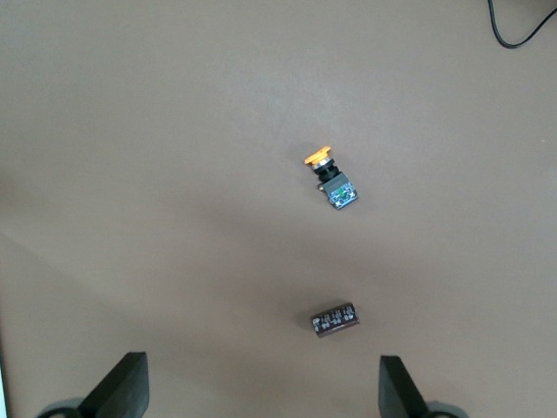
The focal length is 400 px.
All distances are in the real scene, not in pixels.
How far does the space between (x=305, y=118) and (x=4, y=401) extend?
24.71 inches

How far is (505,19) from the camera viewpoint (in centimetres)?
49.7

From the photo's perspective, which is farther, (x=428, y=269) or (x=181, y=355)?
(x=181, y=355)

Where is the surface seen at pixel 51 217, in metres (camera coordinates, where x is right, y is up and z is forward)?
(-0.326, -0.013, 0.577)

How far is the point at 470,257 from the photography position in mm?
533

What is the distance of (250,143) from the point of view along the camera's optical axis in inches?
21.31

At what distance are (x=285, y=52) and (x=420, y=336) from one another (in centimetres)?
43.6

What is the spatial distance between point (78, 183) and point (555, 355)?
28.43 inches

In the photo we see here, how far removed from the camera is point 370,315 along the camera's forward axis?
1.814 feet

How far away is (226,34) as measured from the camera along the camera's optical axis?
52.8 centimetres

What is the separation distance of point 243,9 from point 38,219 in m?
0.41

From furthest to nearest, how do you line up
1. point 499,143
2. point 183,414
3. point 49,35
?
point 183,414
point 49,35
point 499,143

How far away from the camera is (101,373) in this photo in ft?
1.96

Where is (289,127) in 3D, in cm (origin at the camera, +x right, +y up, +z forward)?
(1.5, 10.9, 53.5)

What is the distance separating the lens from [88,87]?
55.1cm

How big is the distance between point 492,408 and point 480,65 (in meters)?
0.48

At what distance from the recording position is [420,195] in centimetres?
52.9

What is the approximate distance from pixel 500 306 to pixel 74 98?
65.8 cm

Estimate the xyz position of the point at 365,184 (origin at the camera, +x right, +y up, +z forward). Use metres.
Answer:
(0.119, 0.034, 0.534)

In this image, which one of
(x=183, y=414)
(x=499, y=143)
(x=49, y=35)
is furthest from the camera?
(x=183, y=414)

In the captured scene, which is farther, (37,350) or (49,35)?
(37,350)

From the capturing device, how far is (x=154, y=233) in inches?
22.31

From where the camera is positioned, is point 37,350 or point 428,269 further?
point 37,350
